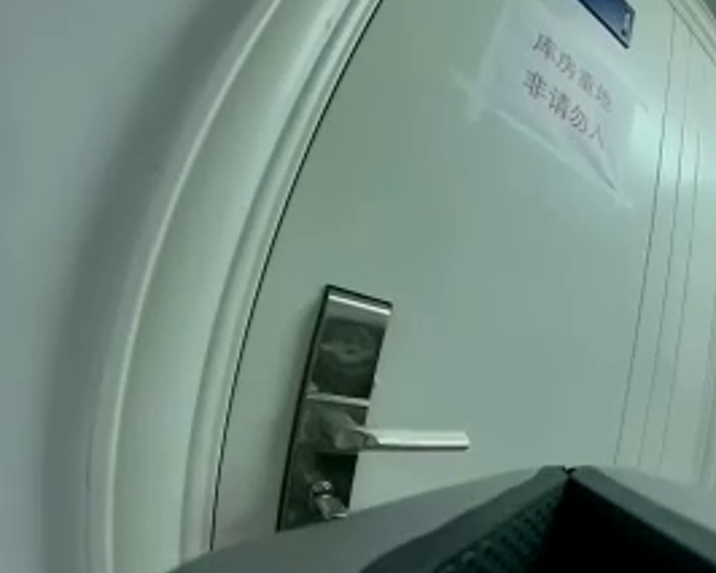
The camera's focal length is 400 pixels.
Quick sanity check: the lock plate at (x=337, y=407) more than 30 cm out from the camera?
Yes
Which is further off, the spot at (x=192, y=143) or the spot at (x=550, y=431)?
It's the spot at (x=550, y=431).
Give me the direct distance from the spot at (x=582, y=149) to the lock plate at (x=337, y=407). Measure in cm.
Around 48.7 cm, point to point.
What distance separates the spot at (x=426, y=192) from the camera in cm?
45.2 cm or so.
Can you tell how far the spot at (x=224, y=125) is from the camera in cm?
I'd say 37.0 cm.
